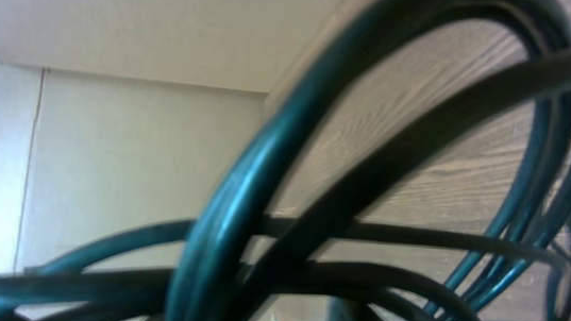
true distance the spot at pixel 100,13 to the spot at pixel 201,174 ... 19.9 inches
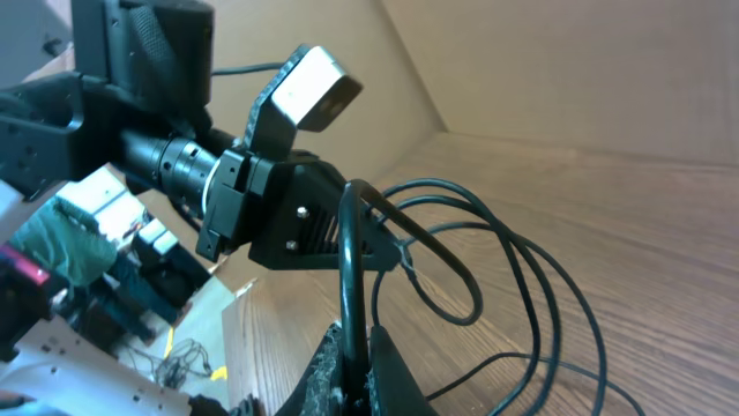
true distance the spot at pixel 574,210 to the spot at pixel 594,156 ... 5.6 inches
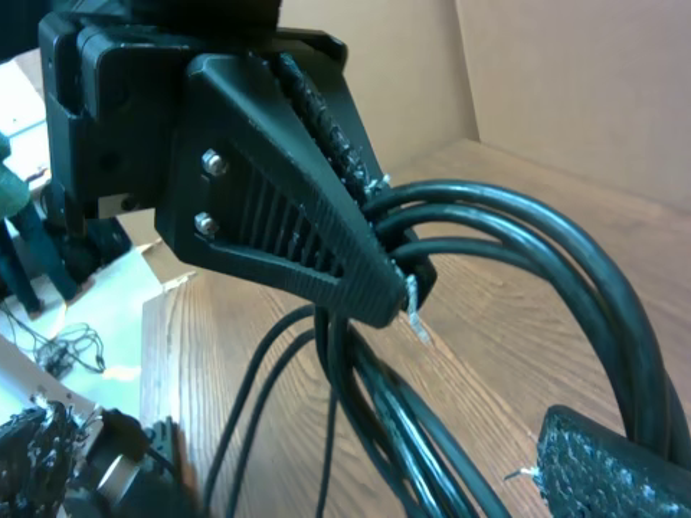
true distance the spot at pixel 673,92 to the spot at pixel 592,230 ... 7.6 inches
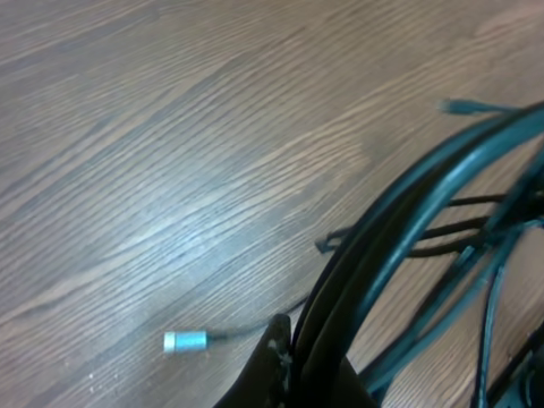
true distance the spot at pixel 364,58 to the spot at pixel 236,231 ... 11.2 inches
